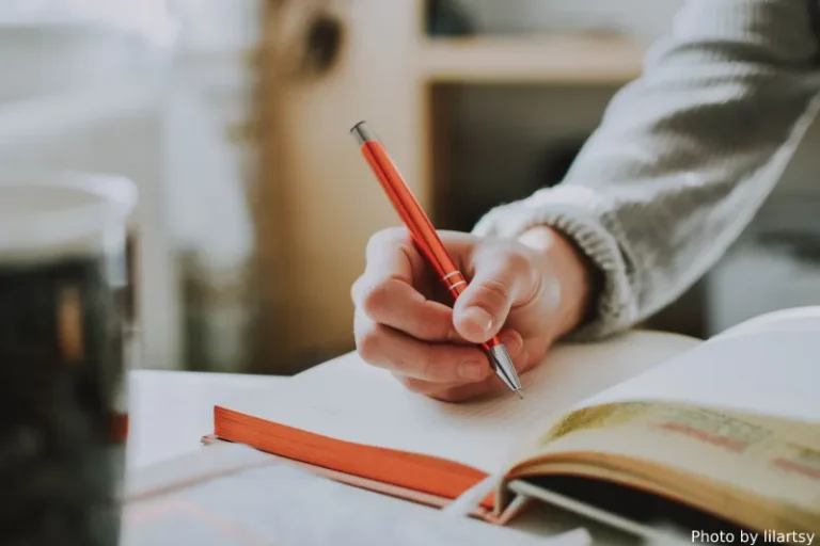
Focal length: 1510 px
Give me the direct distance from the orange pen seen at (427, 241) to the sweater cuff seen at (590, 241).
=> 0.115 m
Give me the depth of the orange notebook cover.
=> 0.570 m
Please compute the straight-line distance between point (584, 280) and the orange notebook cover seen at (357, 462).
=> 0.209 m
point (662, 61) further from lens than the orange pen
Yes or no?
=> yes
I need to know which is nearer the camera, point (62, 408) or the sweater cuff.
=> point (62, 408)
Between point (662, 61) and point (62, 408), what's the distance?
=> 0.489 m
